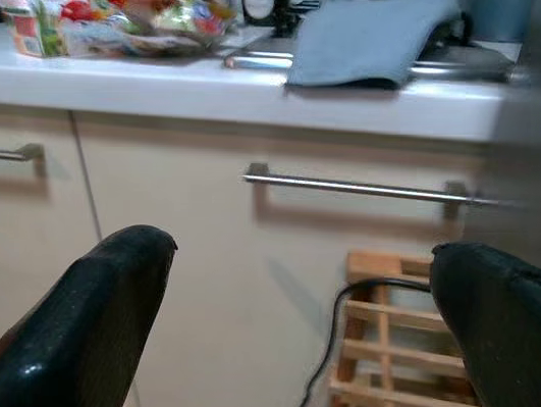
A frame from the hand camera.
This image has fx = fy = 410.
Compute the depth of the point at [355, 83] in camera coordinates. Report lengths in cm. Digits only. 31.6
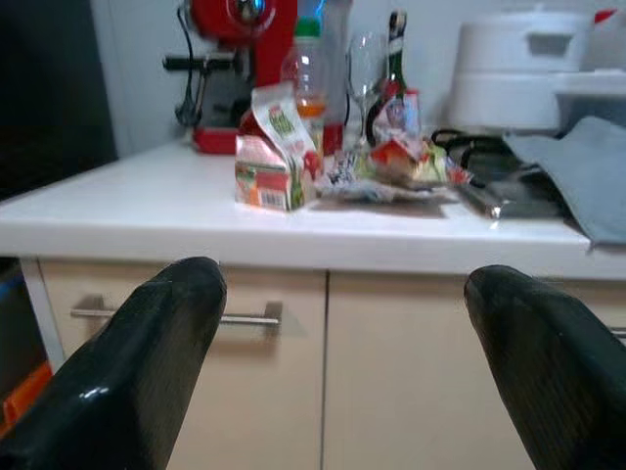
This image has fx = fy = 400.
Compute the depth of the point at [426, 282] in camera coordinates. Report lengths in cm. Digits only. 35.1
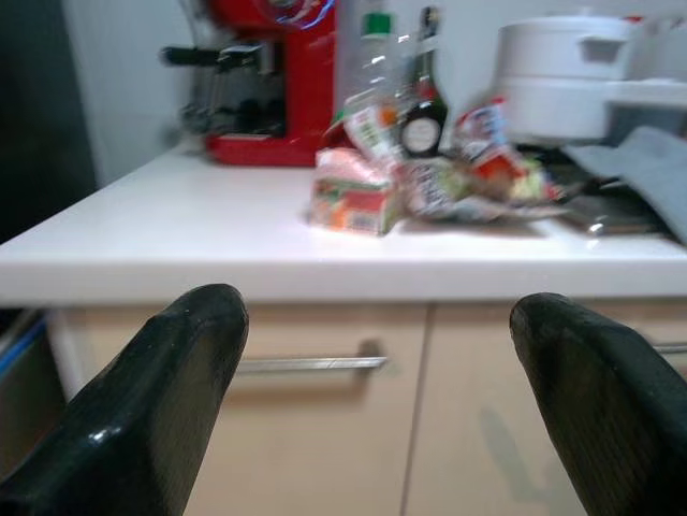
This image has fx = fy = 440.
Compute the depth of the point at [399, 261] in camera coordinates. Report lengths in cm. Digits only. 31.9
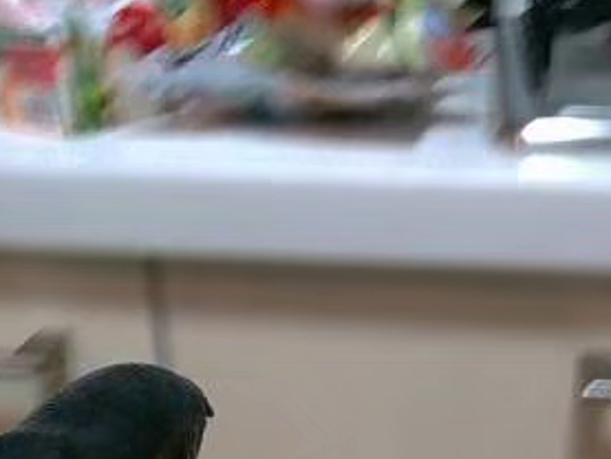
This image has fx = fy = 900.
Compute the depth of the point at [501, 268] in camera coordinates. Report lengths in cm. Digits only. 33.6
